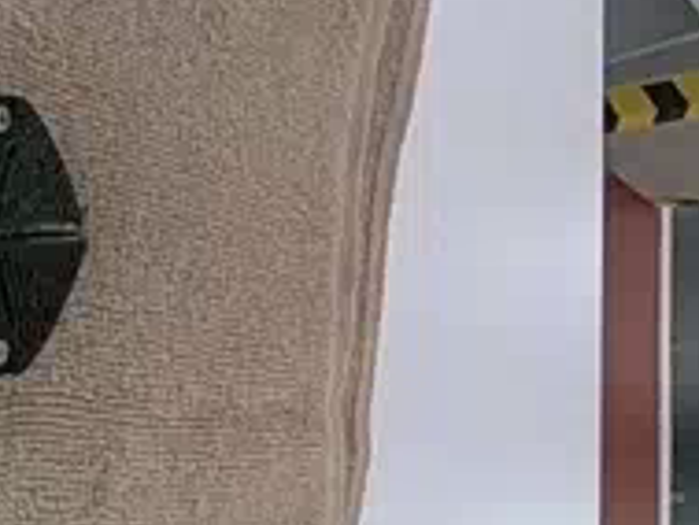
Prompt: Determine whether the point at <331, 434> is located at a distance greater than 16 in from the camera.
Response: no

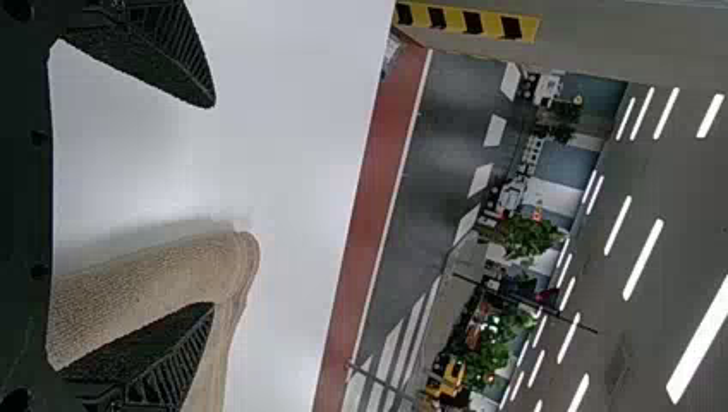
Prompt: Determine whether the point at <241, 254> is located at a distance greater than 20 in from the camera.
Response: no

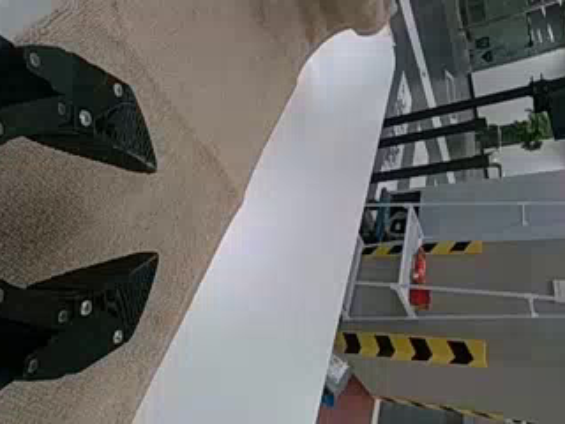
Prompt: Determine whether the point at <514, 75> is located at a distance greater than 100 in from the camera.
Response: yes

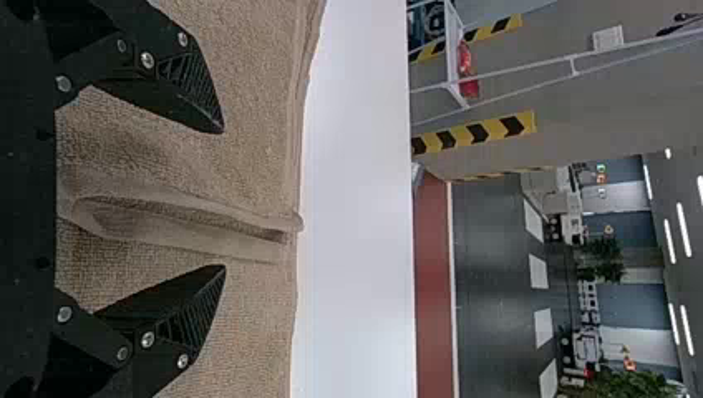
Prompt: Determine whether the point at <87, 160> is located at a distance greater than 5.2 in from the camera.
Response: yes

